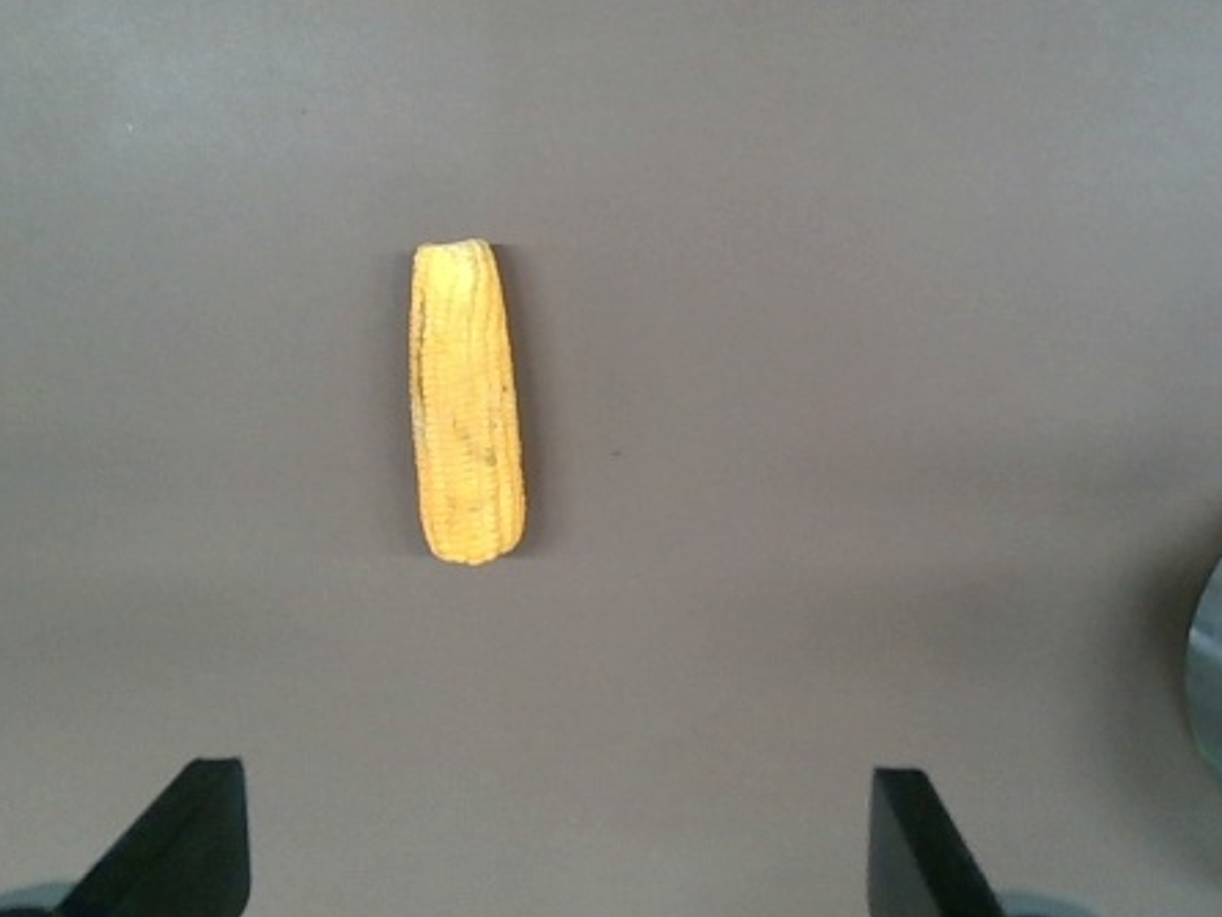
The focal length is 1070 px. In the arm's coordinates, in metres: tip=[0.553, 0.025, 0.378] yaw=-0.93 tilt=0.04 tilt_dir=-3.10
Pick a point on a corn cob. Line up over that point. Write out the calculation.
Corn cob: pixel (468, 402)
Where the gripper would land: (626, 411)
Gap right in the image ≈ -0.072 m
Gap up in the image ≈ 0.012 m
Image right, in the arm's axes = (cos(yaw), sin(yaw)) = (cos(-0.93), sin(-0.93)) = (0.598, -0.802)
Image up, in the arm's axes = (-sin(yaw), cos(yaw)) = (0.802, 0.598)
Move = gap right · image right + gap up · image up = -0.072 · (0.598, -0.802) + 0.012 · (0.802, 0.598) = (-0.033, 0.065) m
Target = tip + move = (0.553, 0.025) + (-0.033, 0.065) = (0.520, 0.090) m
Distance to move = √((-0.033)² + 0.065²) = 0.073 m
Lined up to begin with (within 0.02 m)? 0.073 ≥ 0.02, so no
